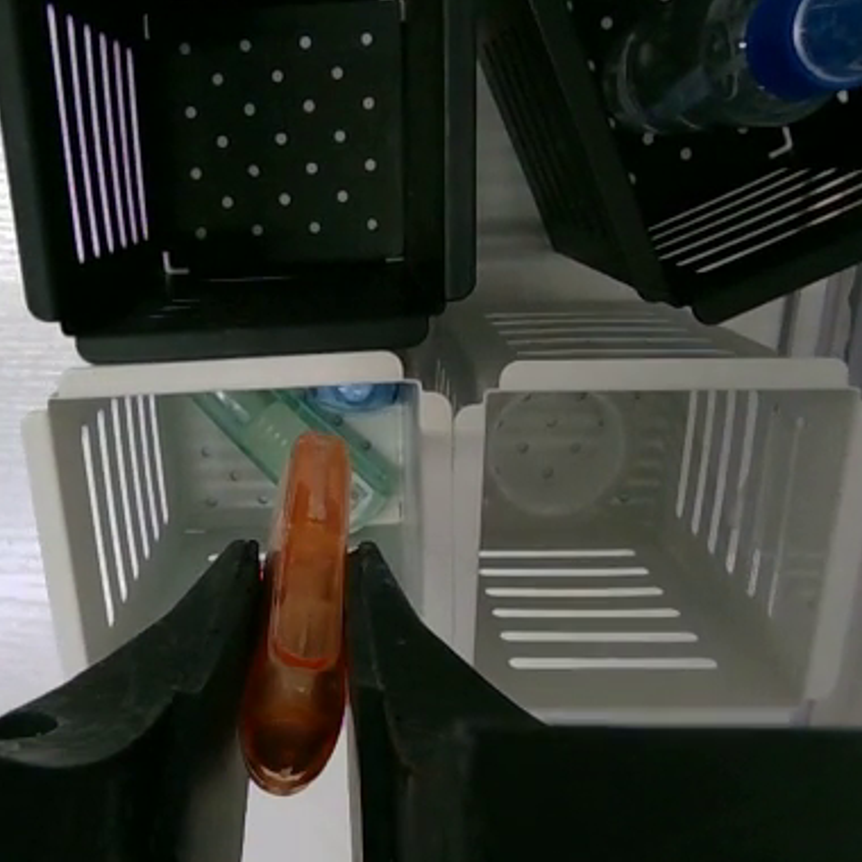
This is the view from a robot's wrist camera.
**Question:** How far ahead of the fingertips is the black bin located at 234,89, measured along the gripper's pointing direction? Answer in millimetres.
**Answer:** 162 mm ahead.

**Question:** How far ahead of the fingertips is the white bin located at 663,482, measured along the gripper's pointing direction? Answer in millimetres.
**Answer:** 90 mm ahead.

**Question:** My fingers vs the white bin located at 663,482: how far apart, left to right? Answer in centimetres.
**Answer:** Something like 10.7 cm to the right.

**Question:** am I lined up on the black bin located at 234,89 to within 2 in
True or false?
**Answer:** True

